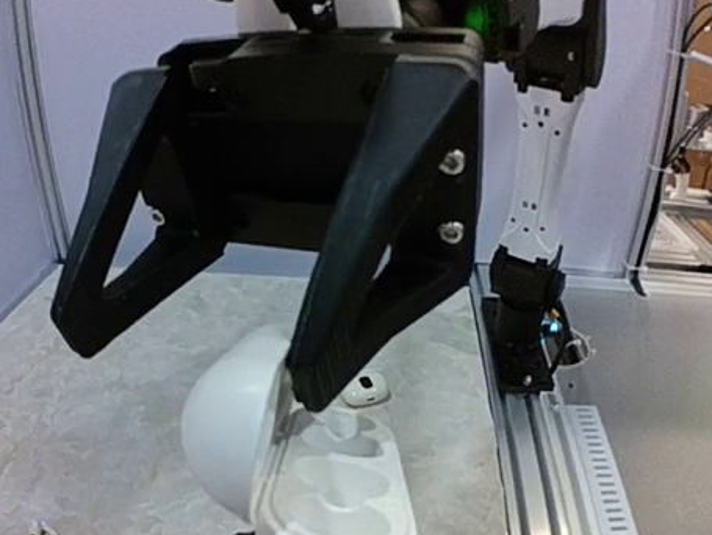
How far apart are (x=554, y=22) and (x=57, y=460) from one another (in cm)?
62.1

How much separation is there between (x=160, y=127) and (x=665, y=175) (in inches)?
32.22

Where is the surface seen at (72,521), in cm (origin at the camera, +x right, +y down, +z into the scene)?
(-26.2, 23.8, 41.0)

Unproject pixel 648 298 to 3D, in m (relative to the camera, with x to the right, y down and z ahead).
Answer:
(0.481, 0.047, 0.788)

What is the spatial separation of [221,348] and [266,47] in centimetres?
56.4

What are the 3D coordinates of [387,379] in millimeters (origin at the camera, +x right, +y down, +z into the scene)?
(37, 131, 616)

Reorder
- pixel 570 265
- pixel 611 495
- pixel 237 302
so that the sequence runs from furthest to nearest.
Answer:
1. pixel 570 265
2. pixel 237 302
3. pixel 611 495

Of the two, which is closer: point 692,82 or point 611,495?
point 611,495

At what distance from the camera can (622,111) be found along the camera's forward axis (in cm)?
72.1

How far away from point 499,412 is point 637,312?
34.4cm

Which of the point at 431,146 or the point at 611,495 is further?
the point at 611,495

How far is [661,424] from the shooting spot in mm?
539

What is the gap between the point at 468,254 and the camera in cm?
14.4

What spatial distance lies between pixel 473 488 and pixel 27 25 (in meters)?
0.932

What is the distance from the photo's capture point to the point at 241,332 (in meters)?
0.690

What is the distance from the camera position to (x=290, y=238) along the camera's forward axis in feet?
0.565

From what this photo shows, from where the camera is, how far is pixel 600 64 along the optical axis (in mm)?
451

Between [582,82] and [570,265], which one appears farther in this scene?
[570,265]

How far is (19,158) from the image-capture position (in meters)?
0.769

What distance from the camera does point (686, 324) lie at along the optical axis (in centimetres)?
71.7

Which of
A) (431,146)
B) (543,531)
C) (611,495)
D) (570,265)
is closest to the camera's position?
(431,146)

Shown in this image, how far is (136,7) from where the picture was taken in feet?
2.307

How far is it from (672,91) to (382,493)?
0.820 m
